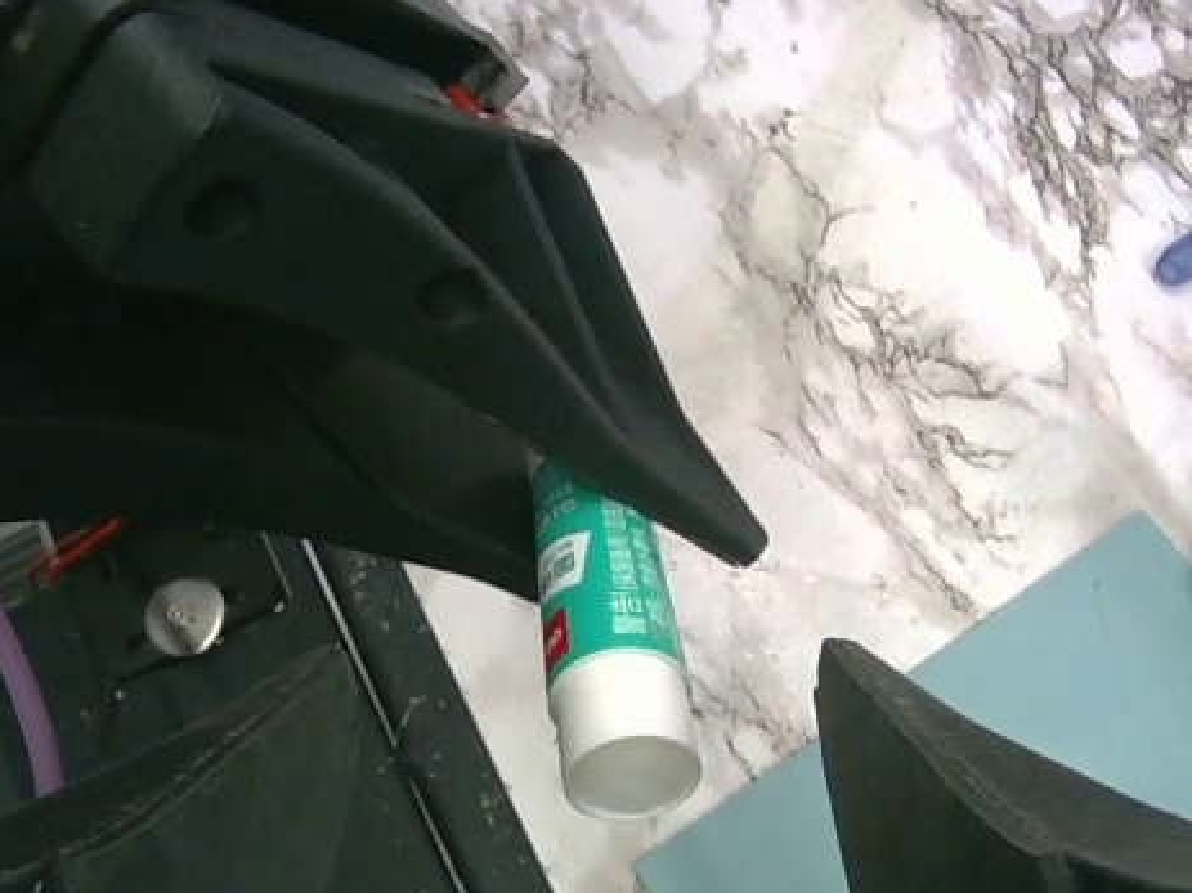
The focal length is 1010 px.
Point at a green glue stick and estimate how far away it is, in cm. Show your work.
Position in the image: (619, 678)
Endpoints: (544, 648), (676, 626)
Apparent span = √((676 − 544)² + (648 − 626)²) = 134 px
Physical span ≈ 1.8 cm
Distance = focal length × physical span ÷ apparent span = 1010 × 1.8 ÷ 134 = 13.6 cm
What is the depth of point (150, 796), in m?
0.090
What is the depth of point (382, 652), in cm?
36.7
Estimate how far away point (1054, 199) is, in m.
0.397
